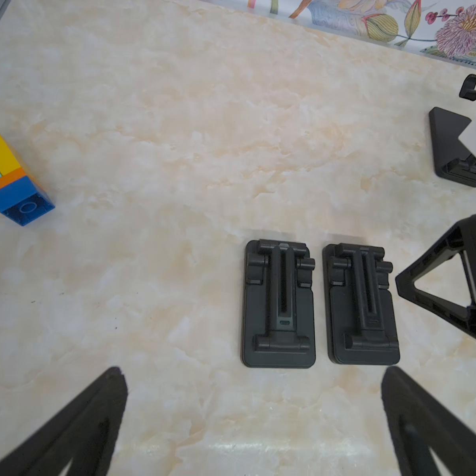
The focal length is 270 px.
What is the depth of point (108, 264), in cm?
25.5
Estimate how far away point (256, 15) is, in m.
0.411
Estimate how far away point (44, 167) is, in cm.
27.3
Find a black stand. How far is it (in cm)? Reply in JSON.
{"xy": [363, 341], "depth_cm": 25.1}
